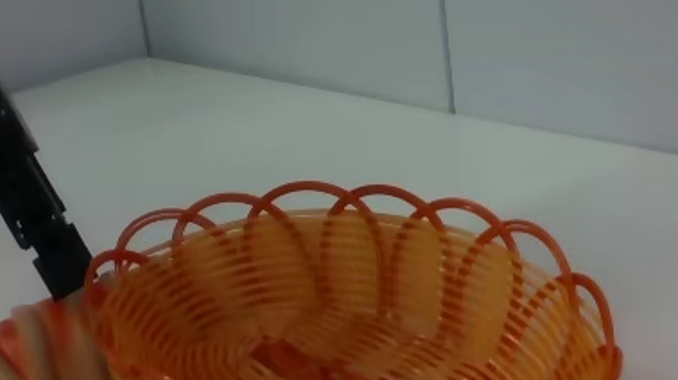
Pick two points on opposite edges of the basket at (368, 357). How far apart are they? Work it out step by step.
Real size ≈ 17.4 cm
Edge pixels: (97, 331), (622, 357)
Size in the image = sqrt((622 - 97)^2 + (357 - 331)^2) = 526 px
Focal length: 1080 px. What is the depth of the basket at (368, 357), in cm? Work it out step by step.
Distance from the camera = focal length * real size / size in the image = 1080 * 17.4 / 526 = 35.7 cm
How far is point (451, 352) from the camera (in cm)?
38.6
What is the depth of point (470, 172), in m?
0.603
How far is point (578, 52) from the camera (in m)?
0.615
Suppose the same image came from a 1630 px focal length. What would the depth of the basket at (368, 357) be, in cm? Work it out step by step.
Distance from the camera = focal length * real size / size in the image = 1630 * 17.4 / 526 = 53.9 cm
